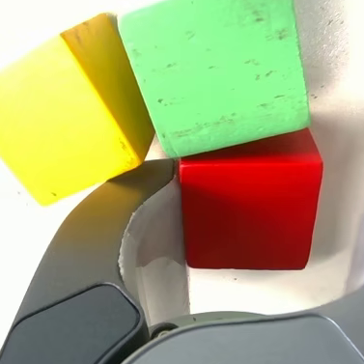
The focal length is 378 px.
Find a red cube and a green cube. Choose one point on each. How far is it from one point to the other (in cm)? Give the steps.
Red cube: at (251, 212), depth: about 11.1 cm
Green cube: at (215, 58), depth: about 9.1 cm
Offset across the image: about 4.0 cm
Depth offset = 11.1 - 9.1 = 2.0 cm
Straight-line distance = sqrt(offset across the image^2 + depth offset^2) = sqrt(4.0^2 + 2.0^2) = 4.5 cm
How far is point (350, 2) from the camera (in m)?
0.114
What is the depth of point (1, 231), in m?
0.185
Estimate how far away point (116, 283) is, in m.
0.073
